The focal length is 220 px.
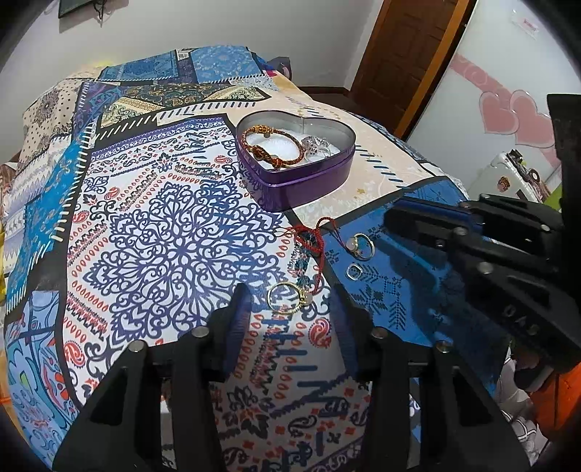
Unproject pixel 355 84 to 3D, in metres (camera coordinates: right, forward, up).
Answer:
(0.609, 1.696, 1.414)

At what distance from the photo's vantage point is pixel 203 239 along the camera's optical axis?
0.138m

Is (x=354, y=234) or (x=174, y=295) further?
(x=354, y=234)

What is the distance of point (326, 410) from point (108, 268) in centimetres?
15.1

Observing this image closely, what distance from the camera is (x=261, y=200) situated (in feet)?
0.498

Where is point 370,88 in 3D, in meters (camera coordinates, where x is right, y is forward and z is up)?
(0.704, 1.590, 1.297)

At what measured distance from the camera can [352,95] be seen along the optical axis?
1.792 meters

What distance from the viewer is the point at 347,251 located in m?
0.142

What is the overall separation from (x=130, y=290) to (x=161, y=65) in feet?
2.372

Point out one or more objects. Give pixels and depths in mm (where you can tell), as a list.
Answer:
- braided orange bracelet [271, 149]
- red cord [316, 241]
- quilt [153, 225]: 136 mm
- gold ring [287, 298]
- purple heart tin [296, 174]: 138 mm

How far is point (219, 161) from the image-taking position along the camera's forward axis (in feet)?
0.611

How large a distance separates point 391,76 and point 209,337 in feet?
6.677

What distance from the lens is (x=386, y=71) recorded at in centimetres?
136.8

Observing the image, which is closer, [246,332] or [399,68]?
[246,332]

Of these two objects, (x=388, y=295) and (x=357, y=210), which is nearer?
(x=388, y=295)

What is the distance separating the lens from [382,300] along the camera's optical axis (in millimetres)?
124

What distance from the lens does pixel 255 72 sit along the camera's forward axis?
1.706 ft

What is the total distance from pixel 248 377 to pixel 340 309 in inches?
2.22
